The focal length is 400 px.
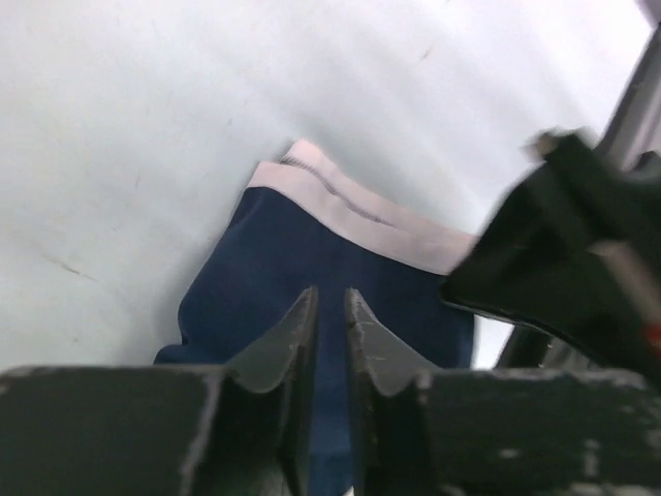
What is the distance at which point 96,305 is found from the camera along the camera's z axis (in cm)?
16.4

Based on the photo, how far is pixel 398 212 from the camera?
233 millimetres

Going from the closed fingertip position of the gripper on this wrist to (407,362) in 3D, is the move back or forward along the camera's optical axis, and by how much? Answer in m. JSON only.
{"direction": "back", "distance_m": 0.066}

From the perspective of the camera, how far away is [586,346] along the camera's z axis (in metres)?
0.135

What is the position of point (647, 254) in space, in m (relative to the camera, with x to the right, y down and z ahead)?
(0.092, 0.001, 0.118)

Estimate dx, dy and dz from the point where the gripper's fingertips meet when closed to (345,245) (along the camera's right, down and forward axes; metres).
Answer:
(0.008, -0.021, 0.065)

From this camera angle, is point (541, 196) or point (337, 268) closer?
point (541, 196)

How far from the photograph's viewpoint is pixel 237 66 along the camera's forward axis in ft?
0.655

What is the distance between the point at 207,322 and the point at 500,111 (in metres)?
0.243

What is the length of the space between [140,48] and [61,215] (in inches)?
3.26

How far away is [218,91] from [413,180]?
120 mm

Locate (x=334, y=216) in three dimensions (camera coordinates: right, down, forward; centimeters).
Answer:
(0.0, -1.8, 21.4)

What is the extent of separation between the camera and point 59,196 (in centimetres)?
16.2

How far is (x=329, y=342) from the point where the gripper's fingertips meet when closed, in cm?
6.0

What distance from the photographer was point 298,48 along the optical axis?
0.709 ft

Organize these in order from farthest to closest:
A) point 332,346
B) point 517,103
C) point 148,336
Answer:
point 517,103, point 332,346, point 148,336

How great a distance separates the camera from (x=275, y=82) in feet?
0.683

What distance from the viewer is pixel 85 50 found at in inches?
6.71

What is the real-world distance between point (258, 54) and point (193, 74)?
3.7 cm

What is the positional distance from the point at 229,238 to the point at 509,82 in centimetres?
23.7

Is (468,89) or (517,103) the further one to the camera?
(517,103)

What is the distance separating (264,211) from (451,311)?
0.116 metres

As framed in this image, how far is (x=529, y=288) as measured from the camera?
165mm

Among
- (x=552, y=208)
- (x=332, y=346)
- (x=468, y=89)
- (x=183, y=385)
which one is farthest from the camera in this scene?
(x=468, y=89)

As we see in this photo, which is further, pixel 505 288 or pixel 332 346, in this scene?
pixel 332 346

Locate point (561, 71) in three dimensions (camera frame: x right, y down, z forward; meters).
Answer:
(0.183, -0.145, 0.322)

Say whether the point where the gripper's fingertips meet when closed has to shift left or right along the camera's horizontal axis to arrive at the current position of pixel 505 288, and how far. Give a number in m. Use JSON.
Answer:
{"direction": "right", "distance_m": 0.077}
